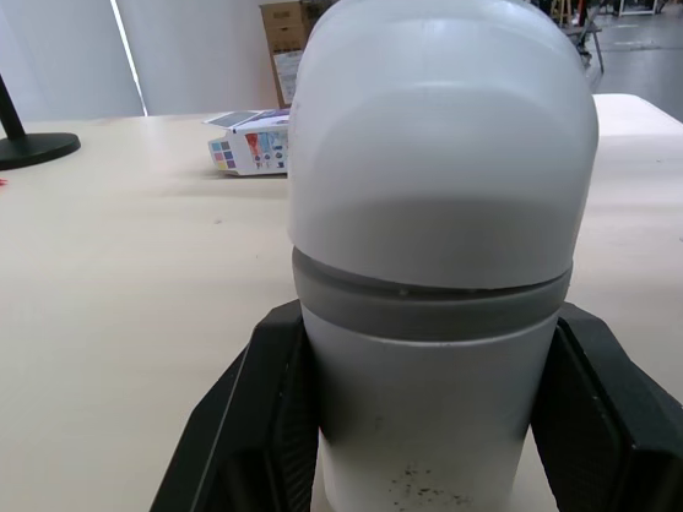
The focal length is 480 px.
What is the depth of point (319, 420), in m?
0.086
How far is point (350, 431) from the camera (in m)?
0.079
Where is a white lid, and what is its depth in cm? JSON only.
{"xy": [491, 139], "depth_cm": 5.7}
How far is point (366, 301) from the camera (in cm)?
6.3
